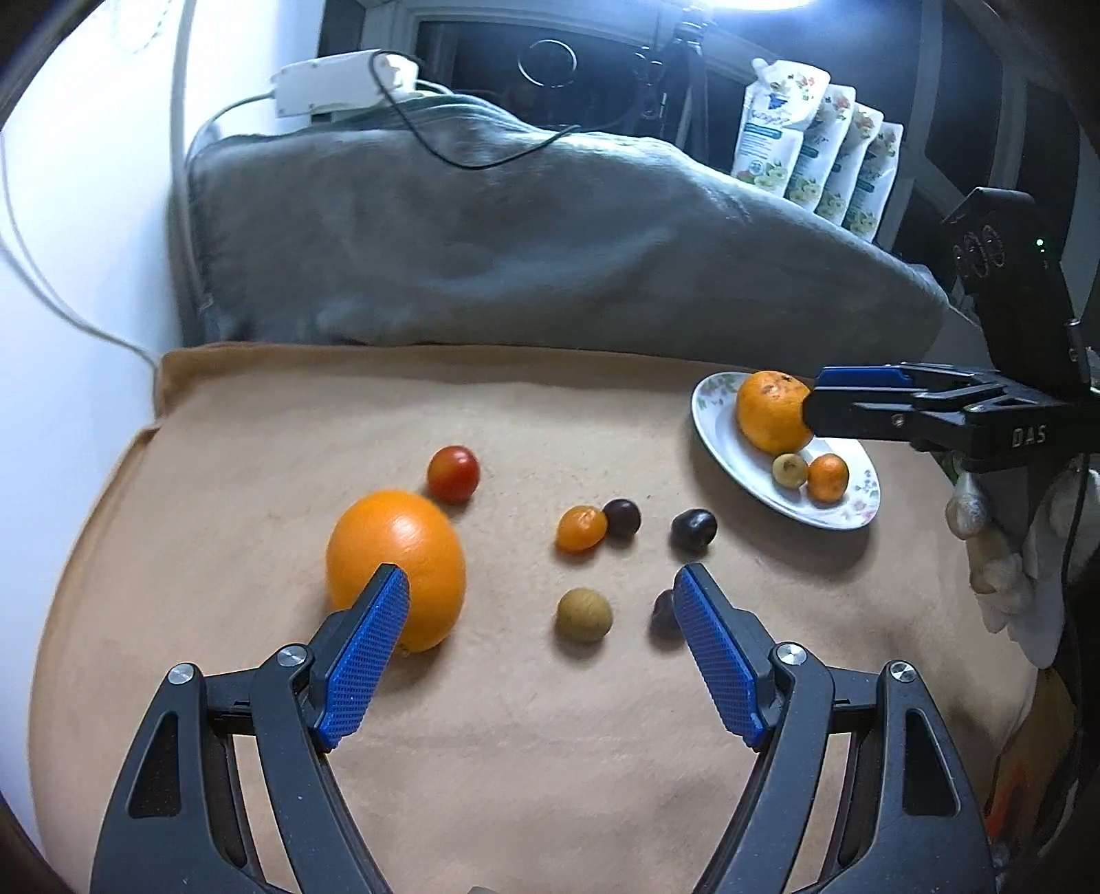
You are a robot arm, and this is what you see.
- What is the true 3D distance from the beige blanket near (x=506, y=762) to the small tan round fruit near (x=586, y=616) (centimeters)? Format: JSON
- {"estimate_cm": 7.6}
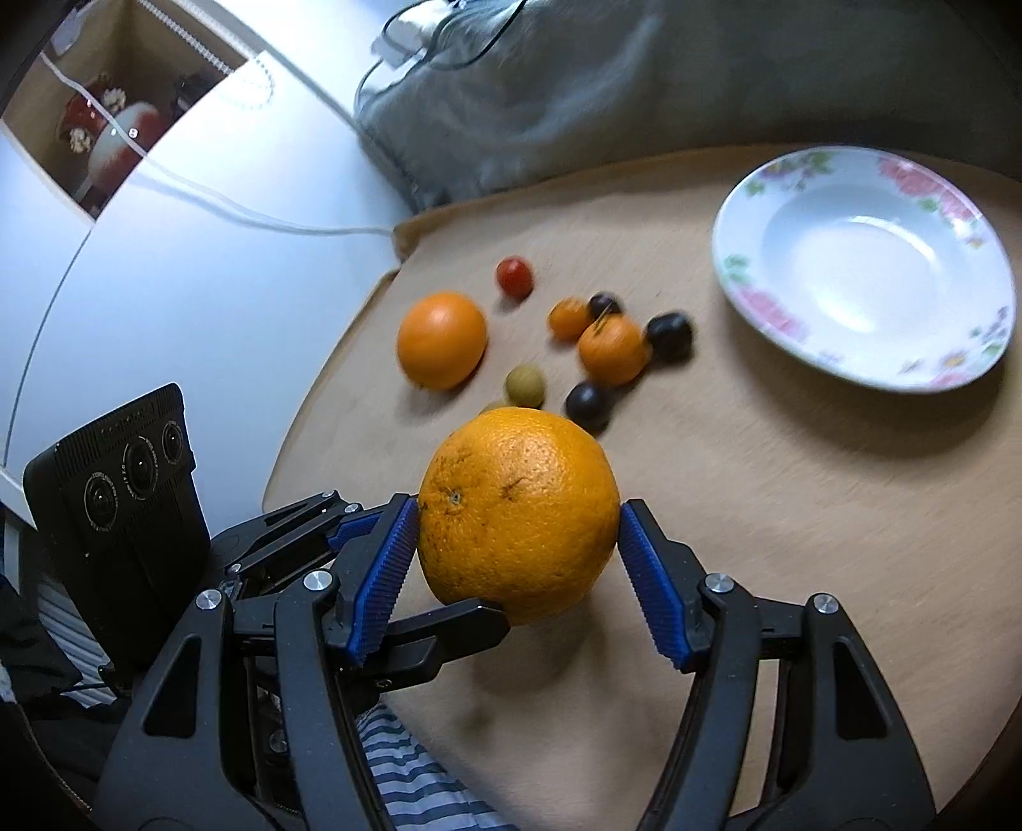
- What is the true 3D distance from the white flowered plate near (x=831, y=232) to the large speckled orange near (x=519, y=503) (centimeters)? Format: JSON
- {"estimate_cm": 22.8}
